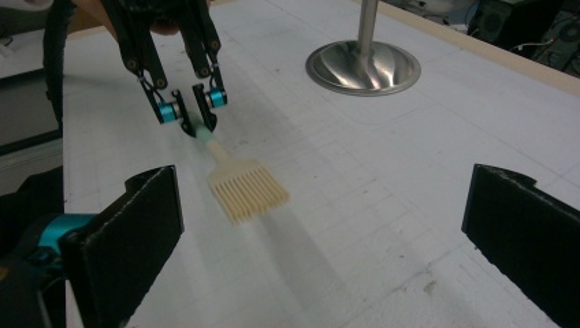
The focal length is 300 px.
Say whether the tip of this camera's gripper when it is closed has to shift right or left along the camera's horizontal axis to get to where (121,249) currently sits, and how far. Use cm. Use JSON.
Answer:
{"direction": "left", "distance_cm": 4.4}

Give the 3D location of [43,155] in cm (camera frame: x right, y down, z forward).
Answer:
(-100.7, -3.4, 120.3)

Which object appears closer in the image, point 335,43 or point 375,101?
point 375,101

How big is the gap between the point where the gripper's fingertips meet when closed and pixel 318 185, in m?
0.14

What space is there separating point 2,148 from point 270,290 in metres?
1.60

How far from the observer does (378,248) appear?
20.9 cm

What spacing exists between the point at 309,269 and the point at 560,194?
0.21 m

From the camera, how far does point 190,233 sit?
0.23 m

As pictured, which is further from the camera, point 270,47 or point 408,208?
point 270,47

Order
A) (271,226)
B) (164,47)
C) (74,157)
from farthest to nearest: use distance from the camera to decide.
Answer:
(164,47) > (74,157) > (271,226)

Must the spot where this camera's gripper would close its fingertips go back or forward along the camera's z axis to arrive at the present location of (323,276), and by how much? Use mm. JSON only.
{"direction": "forward", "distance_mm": 84}

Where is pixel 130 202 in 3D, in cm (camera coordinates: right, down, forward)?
(-3.5, 0.9, 6.6)

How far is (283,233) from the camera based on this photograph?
0.727 feet

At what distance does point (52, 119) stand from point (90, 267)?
1724mm

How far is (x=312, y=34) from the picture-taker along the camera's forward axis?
18.33 inches

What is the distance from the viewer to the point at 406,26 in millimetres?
473

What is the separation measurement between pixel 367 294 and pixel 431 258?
0.173 ft

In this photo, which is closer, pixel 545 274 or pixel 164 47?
pixel 545 274

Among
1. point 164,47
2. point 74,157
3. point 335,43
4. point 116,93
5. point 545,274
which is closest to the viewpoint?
point 545,274

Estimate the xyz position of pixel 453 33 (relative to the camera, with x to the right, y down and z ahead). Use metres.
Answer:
(0.269, -0.214, 0.485)

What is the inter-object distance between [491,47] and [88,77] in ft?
1.93

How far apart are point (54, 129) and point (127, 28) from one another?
146.1 cm

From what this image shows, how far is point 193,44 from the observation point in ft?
0.75

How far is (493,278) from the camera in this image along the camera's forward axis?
0.624 feet

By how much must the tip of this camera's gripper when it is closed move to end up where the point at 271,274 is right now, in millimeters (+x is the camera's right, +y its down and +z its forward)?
(-21, 68, 87)

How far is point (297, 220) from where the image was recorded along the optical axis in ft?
0.75

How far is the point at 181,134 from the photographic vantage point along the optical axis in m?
0.31
